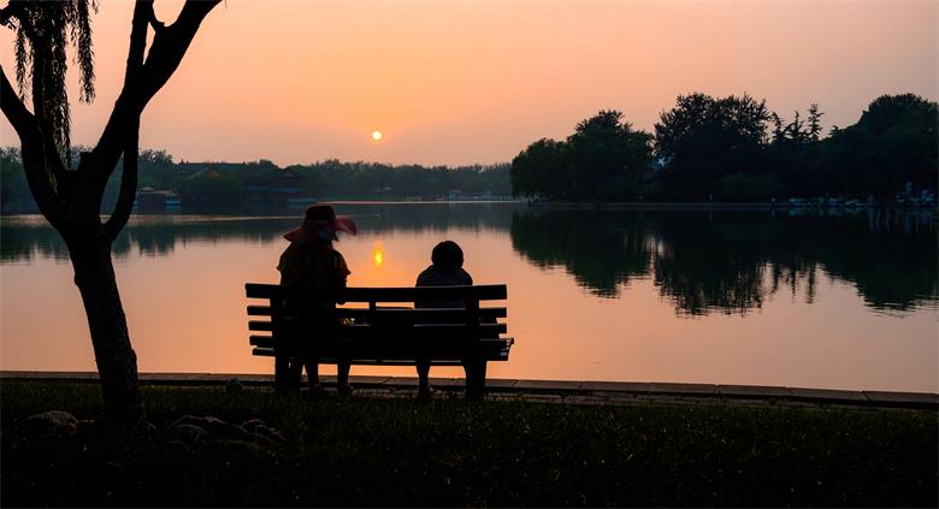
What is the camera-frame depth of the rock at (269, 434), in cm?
484.8
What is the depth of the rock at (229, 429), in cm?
483.6
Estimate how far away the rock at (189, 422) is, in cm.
498.0
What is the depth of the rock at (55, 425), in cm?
482.8
